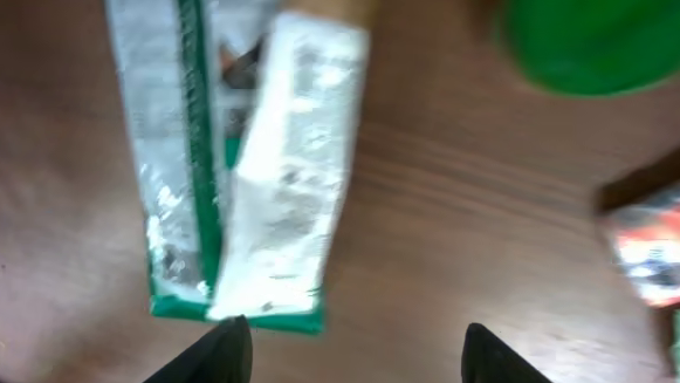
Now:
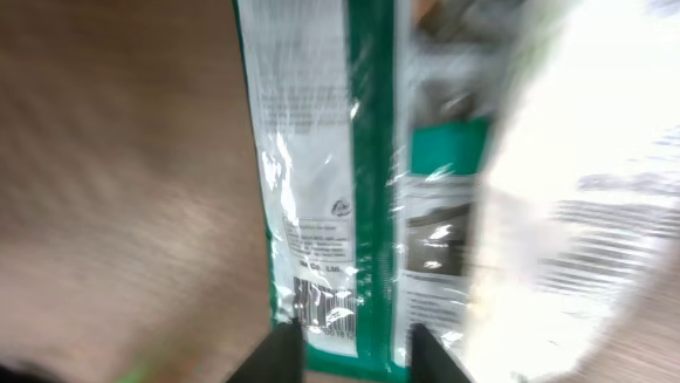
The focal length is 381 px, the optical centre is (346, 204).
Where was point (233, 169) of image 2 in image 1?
[122, 173]
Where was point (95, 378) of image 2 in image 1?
[17, 363]
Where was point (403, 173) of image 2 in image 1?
[230, 171]
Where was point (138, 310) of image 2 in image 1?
[56, 294]
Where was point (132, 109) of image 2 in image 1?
[47, 133]
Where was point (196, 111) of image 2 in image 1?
[93, 133]
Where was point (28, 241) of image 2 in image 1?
out of view
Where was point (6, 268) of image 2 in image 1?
out of view
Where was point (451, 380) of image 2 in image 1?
on the gripper
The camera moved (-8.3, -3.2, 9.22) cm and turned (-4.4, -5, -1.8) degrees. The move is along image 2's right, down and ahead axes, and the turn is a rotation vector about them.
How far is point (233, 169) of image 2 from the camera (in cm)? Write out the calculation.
Same point in image 1: (122, 173)
Lens distortion: small
Without the rotation = (122, 173) rotated by (4.4, 5, 1.8) degrees = (164, 139)
Shift in x = 164 - 233 = -69 px
Pixels from centre = 164 - 346 = -182 px
Depth = (focal length × move right - pixels from centre × move ahead) / shift = (381 × (-8.3) - (-182) × 9.22) / (-69) = (-3162.3 - (-1678.04)) / (-69) = -1484.26 / (-69) = 21.5 cm
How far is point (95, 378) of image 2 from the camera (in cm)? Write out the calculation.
Same point in image 1: (17, 363)
Lens distortion: small
Without the rotation = (17, 363) rotated by (4.4, 5, 1.8) degrees = (75, 312)
Shift in y = 312 - 378 = -66 px
Pixels from centre = 312 - 204 = 108 px
Depth = (focal length × move down - pixels from centre × move ahead) / shift = (381 × (-3.2) - 108 × 9.22) / (-66) = (-1219.2 - 995.76) / (-66) = -2214.96 / (-66) = 33.6 cm
